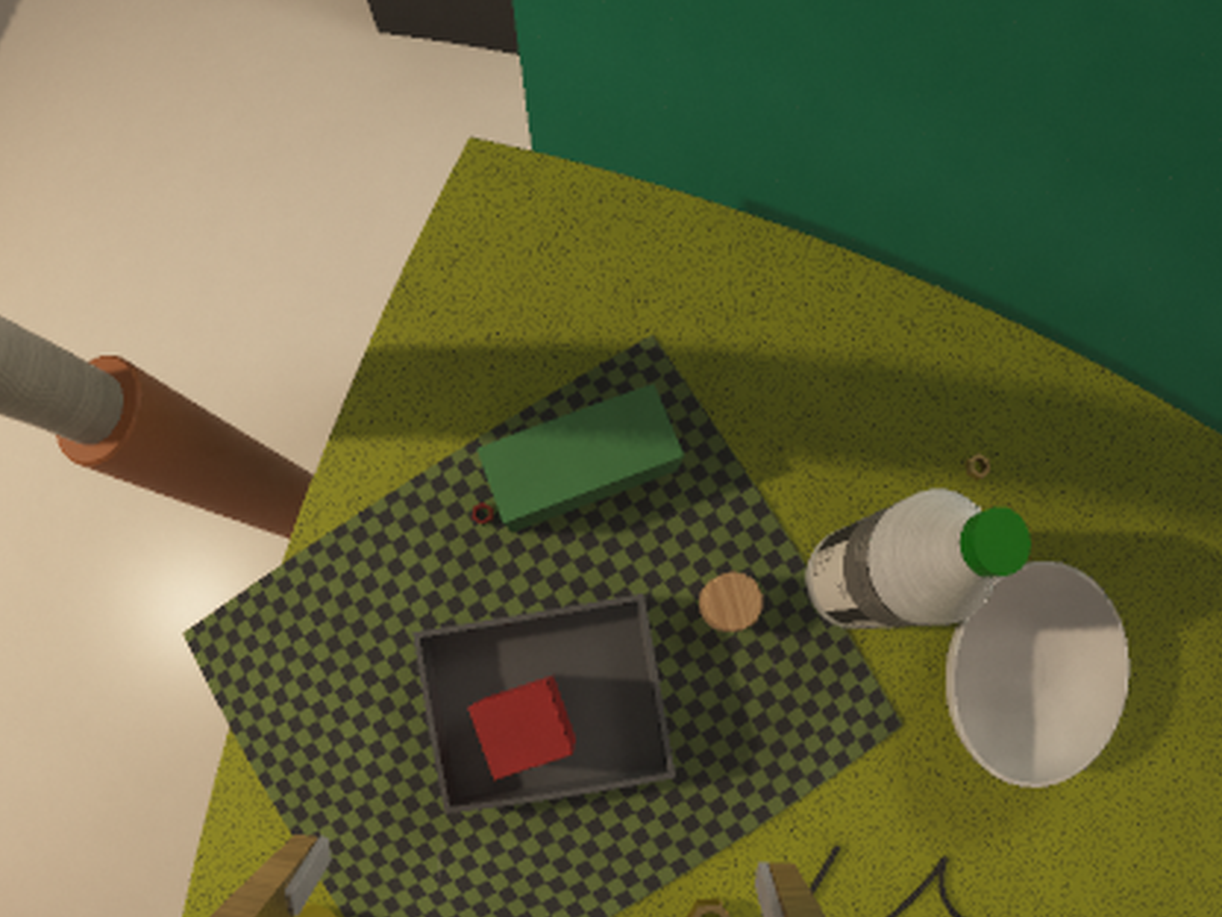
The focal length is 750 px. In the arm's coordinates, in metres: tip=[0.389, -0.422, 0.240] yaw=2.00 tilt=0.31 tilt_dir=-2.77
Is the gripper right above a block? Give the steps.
Block: at (524, 727)
Going straight down, the gripper lands at: (578, 711)
Gap right in the image ≈ -0.029 m
Gap up in the image ≈ -0.003 m
Image right, in the arm's axes = (cos(yaw), sin(yaw)) = (cos(2.00), sin(2.00)) = (-0.416, 0.909)
Image up, in the arm's axes = (-sin(yaw), cos(yaw)) = (-0.909, -0.416)
Move = gap right · image right + gap up · image up = -0.029 · (-0.416, 0.909) + (-0.003) · (-0.909, -0.416) = (0.015, -0.025) m
Target = tip + move = (0.389, -0.422) + (0.015, -0.025) = (0.404, -0.447) m
Distance to move = √(0.015² + (-0.025)²) = 0.029 m
Lined up (within 0.02 m)? 0.029 ≥ 0.02, so no
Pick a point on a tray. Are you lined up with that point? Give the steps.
Tray: at (588, 689)
Going straight down, the gripper lands at: (578, 711)
Gap right in the image ≈ 0.006 m
Gap up in the image ≈ 0.015 m
Image right, in the arm's axes = (cos(yaw), sin(yaw)) = (cos(2.00), sin(2.00)) = (-0.416, 0.909)
Image up, in the arm's axes = (-sin(yaw), cos(yaw)) = (-0.909, -0.416)
Move = gap right · image right + gap up · image up = 0.006 · (-0.416, 0.909) + 0.015 · (-0.909, -0.416) = (-0.016, -0.001) m
Target = tip + move = (0.389, -0.422) + (-0.016, -0.001) = (0.373, -0.423) m
Distance to move = √((-0.016)² + (-0.001)²) = 0.016 m
Lined up (within 0.02 m)? 0.016 < 0.02, so yes
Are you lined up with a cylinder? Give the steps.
Cylinder: at (729, 601)
Going straight down, the gripper lands at: (578, 711)
Gap right in the image ≈ 0.092 m
Gap up in the image ≈ 0.073 m
Image right, in the arm's axes = (cos(yaw), sin(yaw)) = (cos(2.00), sin(2.00)) = (-0.416, 0.909)
Image up, in the arm's axes = (-sin(yaw), cos(yaw)) = (-0.909, -0.416)
Move = gap right · image right + gap up · image up = 0.092 · (-0.416, 0.909) + 0.073 · (-0.909, -0.416) = (-0.105, 0.053) m
Target = tip + move = (0.389, -0.422) + (-0.105, 0.053) = (0.284, -0.369) m
Distance to move = √((-0.105)² + 0.053²) = 0.118 m
Lined up (within 0.02 m)? 0.118 ≥ 0.02, so no
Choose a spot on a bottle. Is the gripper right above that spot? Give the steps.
Bottle: at (915, 562)
Going straight down, the gripper lands at: (578, 711)
Gap right in the image ≈ 0.159 m
Gap up in the image ≈ 0.086 m
Image right, in the arm's axes = (cos(yaw), sin(yaw)) = (cos(2.00), sin(2.00)) = (-0.416, 0.909)
Image up, in the arm's axes = (-sin(yaw), cos(yaw)) = (-0.909, -0.416)
Move = gap right · image right + gap up · image up = 0.159 · (-0.416, 0.909) + 0.086 · (-0.909, -0.416) = (-0.144, 0.109) m
Target = tip + move = (0.389, -0.422) + (-0.144, 0.109) = (0.245, -0.313) m
Distance to move = √((-0.144)² + 0.109²) = 0.181 m
Lined up (within 0.02 m)? 0.181 ≥ 0.02, so no
